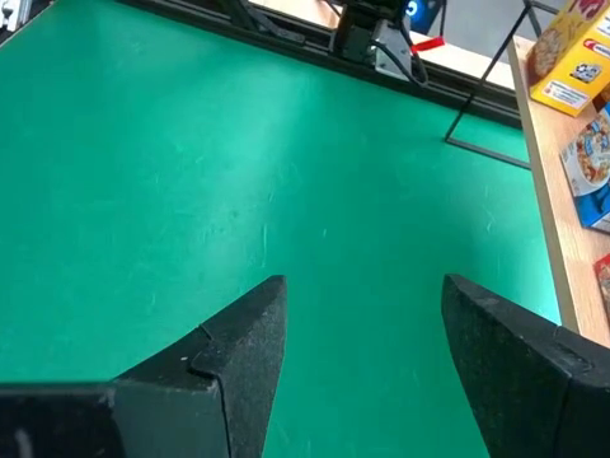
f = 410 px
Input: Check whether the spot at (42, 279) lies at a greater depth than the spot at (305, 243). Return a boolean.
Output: false
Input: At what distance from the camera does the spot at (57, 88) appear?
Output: 0.429m
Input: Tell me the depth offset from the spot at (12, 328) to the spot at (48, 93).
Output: 0.131m
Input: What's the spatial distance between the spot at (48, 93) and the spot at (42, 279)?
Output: 0.210m
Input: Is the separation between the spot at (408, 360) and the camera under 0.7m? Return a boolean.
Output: true
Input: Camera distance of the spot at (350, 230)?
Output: 0.399m
